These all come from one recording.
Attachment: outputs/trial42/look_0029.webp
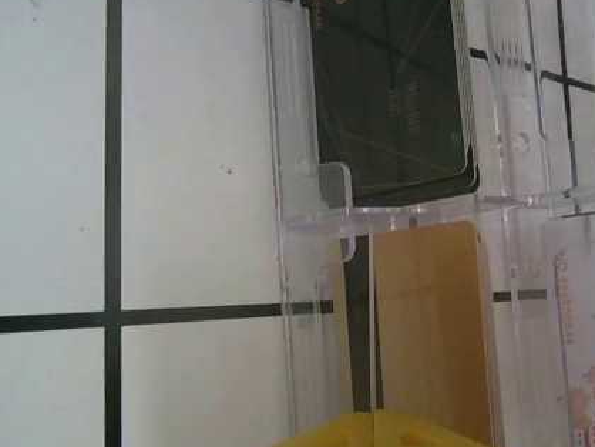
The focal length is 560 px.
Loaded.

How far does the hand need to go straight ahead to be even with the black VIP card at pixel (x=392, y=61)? 3.7 in
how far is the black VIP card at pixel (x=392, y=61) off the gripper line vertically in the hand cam Up by 1.8 in
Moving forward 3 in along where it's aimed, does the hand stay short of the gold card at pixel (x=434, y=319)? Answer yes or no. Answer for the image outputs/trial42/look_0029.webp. No
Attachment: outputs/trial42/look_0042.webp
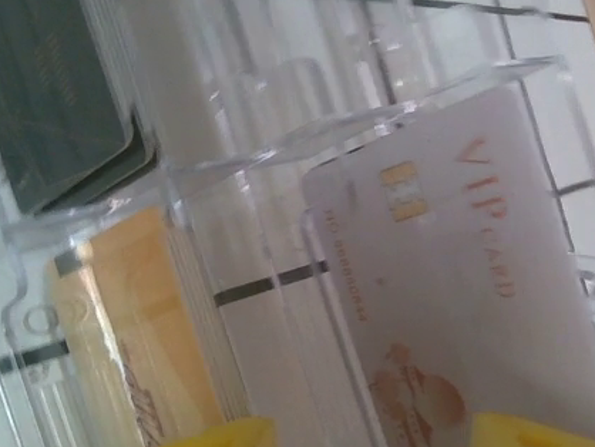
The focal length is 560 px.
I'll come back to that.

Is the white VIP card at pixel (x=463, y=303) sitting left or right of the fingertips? Right
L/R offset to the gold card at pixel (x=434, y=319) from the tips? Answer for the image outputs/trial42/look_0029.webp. Right by 0.6 in
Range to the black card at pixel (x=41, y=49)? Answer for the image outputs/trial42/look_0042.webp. 4.3 in
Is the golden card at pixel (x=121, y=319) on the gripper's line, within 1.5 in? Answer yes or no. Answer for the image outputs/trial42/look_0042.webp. No
